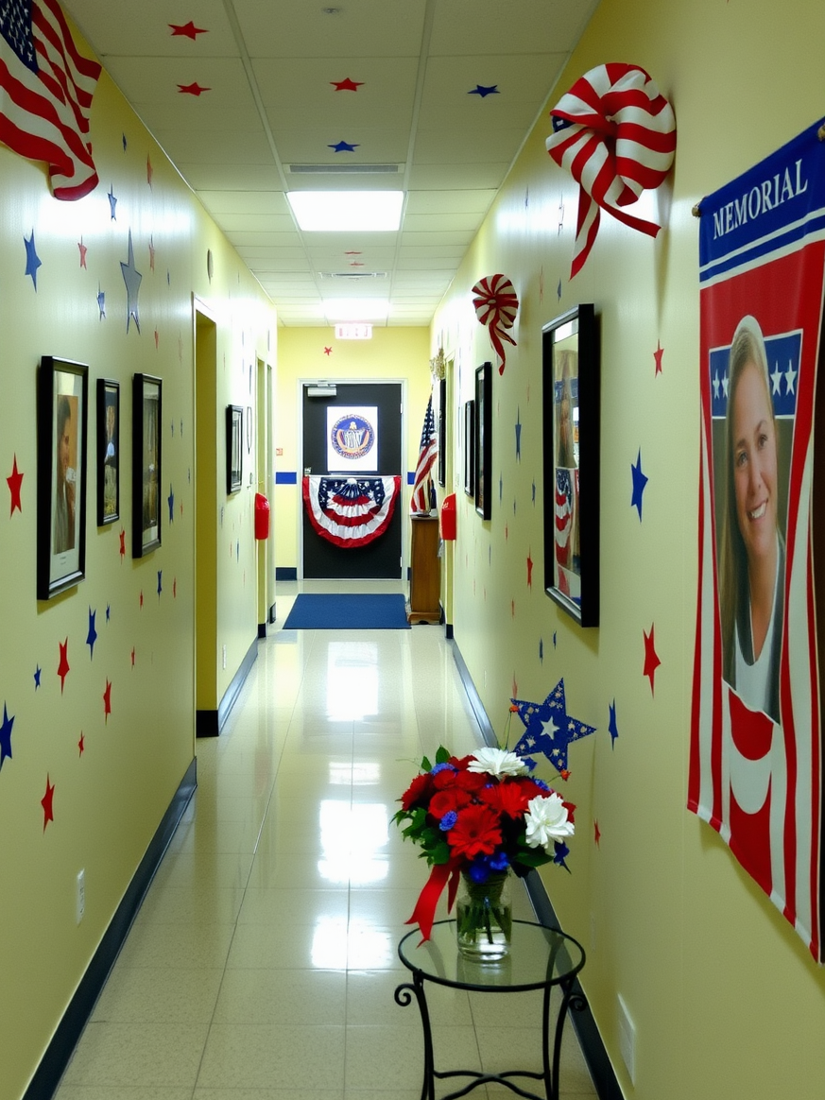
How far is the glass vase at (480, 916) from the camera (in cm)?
253.1
